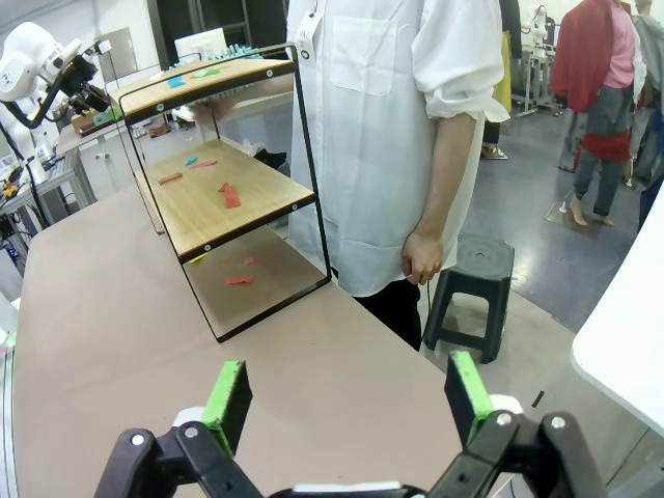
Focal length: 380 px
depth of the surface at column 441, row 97 About 51.6 cm
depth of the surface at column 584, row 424 About 106.8 cm
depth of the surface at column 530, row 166 About 274.2 cm
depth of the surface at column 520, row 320 About 154.9 cm
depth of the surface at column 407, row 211 About 69.5 cm
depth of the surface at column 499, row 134 About 337.8 cm
